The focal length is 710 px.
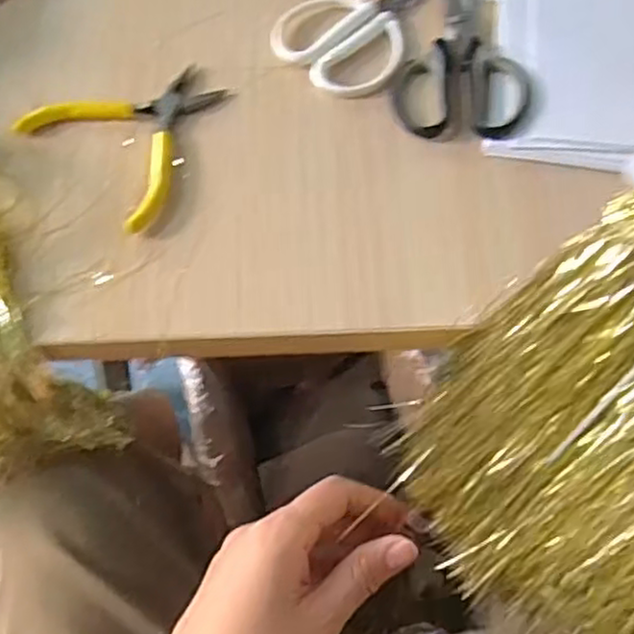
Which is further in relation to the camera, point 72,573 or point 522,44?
point 72,573

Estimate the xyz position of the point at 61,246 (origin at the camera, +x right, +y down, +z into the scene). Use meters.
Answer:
(-0.136, -0.038, 0.383)

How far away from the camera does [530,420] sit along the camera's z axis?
0.29 meters

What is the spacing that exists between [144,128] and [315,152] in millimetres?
100

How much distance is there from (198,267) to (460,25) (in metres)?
0.23

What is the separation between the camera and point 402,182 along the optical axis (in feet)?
1.29

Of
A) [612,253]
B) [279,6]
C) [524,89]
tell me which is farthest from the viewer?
[279,6]

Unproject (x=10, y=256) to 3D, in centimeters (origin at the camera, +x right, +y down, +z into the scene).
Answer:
(-16.2, -3.2, 37.9)

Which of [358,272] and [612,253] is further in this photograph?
[358,272]

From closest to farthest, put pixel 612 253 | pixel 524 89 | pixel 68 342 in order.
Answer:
pixel 612 253
pixel 68 342
pixel 524 89

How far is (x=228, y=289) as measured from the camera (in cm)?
37.2

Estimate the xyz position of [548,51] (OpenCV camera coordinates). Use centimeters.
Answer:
(14.1, -16.1, 42.3)

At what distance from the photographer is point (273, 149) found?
0.41 m

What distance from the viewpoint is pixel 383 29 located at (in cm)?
43.7

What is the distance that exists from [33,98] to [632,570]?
0.41 meters

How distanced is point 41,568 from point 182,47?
0.36 m

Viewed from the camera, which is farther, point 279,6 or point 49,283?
point 279,6

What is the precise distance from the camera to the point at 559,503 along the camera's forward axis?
29.2cm

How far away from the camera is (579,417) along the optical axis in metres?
0.28

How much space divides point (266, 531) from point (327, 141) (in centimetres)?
21.8

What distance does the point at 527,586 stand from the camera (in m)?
0.31

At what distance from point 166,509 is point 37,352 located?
0.18m

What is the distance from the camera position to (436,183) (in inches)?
15.39
